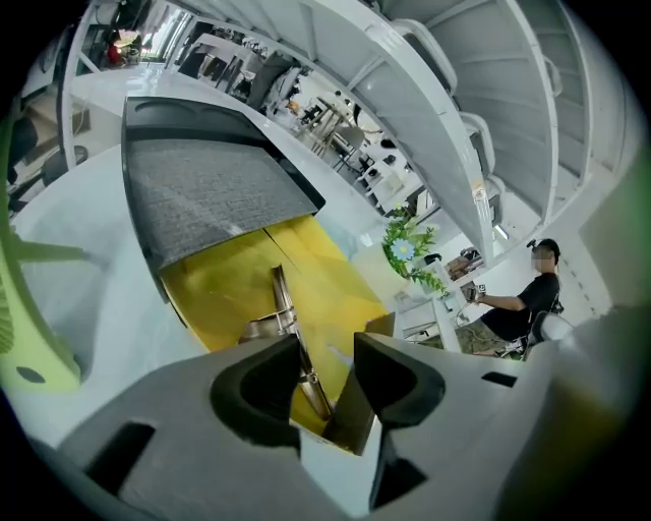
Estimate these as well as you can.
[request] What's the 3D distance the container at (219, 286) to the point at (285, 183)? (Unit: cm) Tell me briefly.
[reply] That's roughly 15.4 centimetres.
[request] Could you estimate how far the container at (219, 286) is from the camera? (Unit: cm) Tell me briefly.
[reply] Maybe 12.5 centimetres.
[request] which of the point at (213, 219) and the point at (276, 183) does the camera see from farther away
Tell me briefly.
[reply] Looks like the point at (276, 183).
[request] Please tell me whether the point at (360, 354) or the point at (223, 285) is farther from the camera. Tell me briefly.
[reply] I'd go with the point at (223, 285).
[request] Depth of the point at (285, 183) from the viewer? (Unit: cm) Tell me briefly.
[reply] Roughly 19.5 centimetres from the viewpoint.
